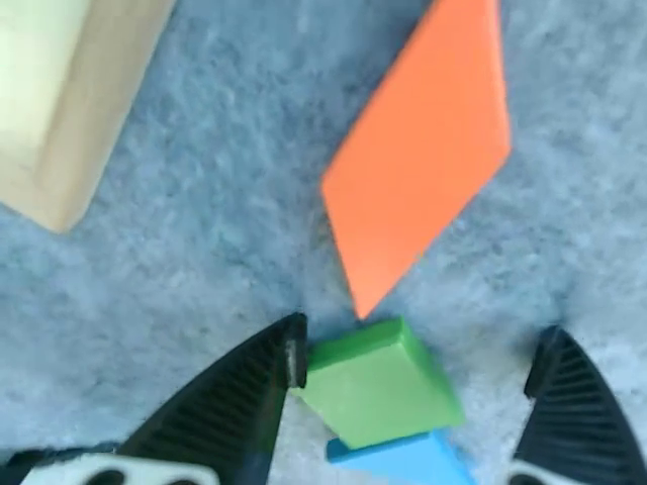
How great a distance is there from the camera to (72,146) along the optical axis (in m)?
0.091

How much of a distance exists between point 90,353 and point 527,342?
0.123m

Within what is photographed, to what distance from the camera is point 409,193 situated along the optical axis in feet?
0.283

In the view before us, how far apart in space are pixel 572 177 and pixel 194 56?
0.072m

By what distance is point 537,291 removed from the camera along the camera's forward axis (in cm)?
9.8

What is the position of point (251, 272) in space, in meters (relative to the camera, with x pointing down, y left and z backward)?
(0.007, 0.020, -0.109)

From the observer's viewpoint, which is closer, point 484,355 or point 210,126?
point 210,126

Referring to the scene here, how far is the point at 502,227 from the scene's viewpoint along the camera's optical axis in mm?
91

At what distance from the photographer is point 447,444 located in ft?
0.446

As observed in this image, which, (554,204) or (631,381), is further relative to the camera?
(631,381)

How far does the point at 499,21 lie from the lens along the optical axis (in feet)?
0.232

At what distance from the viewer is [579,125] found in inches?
3.05

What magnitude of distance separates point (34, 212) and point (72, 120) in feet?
0.090

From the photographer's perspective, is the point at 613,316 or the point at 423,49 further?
the point at 613,316

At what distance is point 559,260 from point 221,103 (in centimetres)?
7.4

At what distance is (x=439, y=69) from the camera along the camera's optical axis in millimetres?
73

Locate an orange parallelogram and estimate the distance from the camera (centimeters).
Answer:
(420, 152), 8.1 centimeters

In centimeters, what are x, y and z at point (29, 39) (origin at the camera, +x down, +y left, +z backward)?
(-3.8, 5.6, -8.4)
